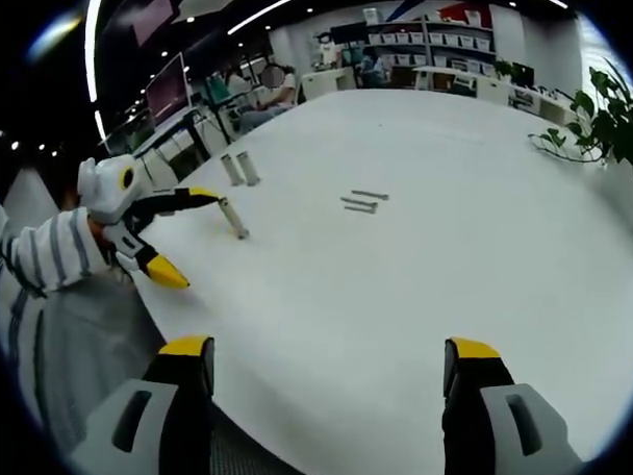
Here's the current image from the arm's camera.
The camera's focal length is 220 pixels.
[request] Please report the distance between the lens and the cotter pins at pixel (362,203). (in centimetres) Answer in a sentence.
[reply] In camera coordinates, the cotter pins at pixel (362,203) have a depth of 27.9 cm.
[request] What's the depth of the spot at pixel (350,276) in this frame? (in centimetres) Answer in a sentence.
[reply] Along the camera's viewing axis, the spot at pixel (350,276) is 21.0 cm out.
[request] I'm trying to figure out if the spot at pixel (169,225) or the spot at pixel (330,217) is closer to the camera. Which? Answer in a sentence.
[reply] From the camera's viewpoint, the closer of the spot at pixel (169,225) and the spot at pixel (330,217) is the spot at pixel (330,217).
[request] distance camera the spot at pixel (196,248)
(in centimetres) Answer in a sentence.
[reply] The spot at pixel (196,248) is at a depth of 30.4 cm.
